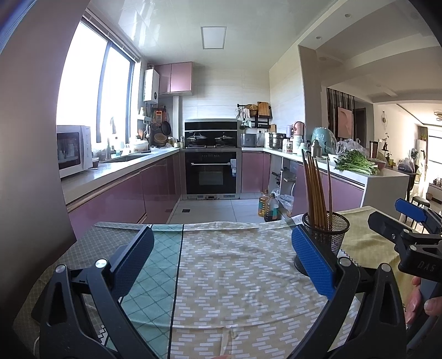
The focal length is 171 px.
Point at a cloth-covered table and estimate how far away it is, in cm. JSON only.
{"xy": [235, 289], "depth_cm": 22.5}
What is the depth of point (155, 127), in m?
2.58
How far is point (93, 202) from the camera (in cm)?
53.4
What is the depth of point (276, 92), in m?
2.49
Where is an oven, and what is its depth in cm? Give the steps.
Position in the image: (211, 172)
Opposite edges: (181, 174), (240, 173)
Apparent size = sqrt((240 - 181)^2 + (174 - 173)^2) = 59 px
Real size ≈ 87.9 cm
Depth = focal length * real size / apparent size = 171 * 87.9 / 59 = 254.8 cm
